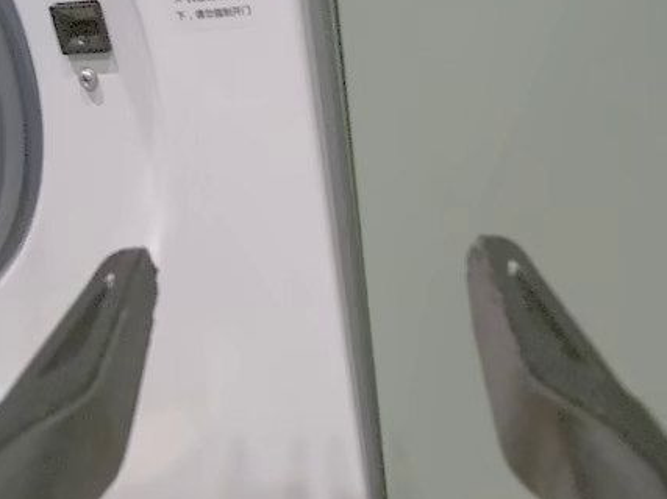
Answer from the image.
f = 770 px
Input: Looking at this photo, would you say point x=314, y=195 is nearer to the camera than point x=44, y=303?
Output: Yes
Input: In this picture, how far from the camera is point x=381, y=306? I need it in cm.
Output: Depth: 35.1 cm.
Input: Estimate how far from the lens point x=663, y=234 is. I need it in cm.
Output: About 30.9 cm from the camera.
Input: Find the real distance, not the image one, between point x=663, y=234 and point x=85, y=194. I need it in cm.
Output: Just about 25.8 cm.
